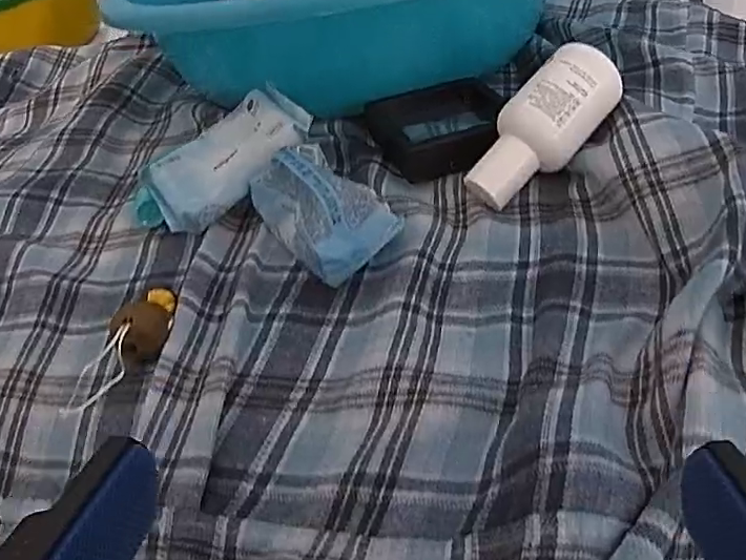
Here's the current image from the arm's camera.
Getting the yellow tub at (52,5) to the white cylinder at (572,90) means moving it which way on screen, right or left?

right

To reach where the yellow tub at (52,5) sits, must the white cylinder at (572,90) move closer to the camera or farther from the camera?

farther

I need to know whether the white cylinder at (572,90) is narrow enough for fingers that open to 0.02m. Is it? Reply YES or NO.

NO

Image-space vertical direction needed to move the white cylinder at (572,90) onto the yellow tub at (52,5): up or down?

up

